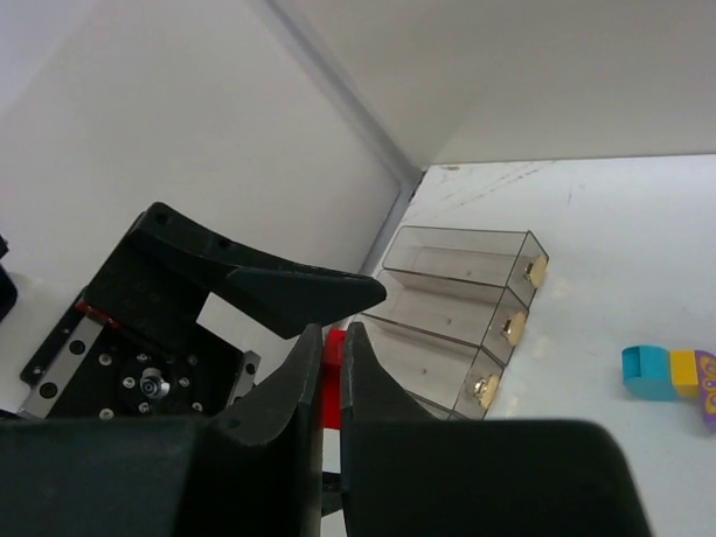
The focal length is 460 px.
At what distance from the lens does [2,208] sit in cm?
53.9

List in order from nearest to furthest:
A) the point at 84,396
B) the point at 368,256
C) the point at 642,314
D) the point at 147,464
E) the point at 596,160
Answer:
the point at 147,464, the point at 84,396, the point at 642,314, the point at 596,160, the point at 368,256

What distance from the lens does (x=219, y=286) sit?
22.9cm

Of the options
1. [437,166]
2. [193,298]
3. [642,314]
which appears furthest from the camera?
[437,166]

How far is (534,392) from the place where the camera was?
1.715 feet

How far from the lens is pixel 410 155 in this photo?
0.887 metres

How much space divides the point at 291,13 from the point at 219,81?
15.2 centimetres

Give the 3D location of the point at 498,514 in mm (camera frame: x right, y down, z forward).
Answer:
(9, 16, 30)

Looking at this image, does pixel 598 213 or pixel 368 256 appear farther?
pixel 368 256

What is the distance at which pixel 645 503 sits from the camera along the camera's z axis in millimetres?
406

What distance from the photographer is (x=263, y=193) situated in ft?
2.516

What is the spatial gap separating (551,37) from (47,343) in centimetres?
54.9

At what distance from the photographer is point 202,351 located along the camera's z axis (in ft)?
0.773

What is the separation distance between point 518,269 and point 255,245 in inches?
16.69

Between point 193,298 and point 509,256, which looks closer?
point 193,298

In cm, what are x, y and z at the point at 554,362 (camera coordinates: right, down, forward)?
(22.4, 10.8, 52.5)

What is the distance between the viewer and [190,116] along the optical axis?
67.2 cm

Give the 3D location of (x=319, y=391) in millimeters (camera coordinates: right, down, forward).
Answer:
(-8, 24, 89)

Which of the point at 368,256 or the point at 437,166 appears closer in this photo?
the point at 437,166

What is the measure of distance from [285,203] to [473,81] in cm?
35.9

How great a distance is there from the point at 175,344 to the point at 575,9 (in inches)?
19.51

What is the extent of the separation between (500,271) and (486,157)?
226 mm

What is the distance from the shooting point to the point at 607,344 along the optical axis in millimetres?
498
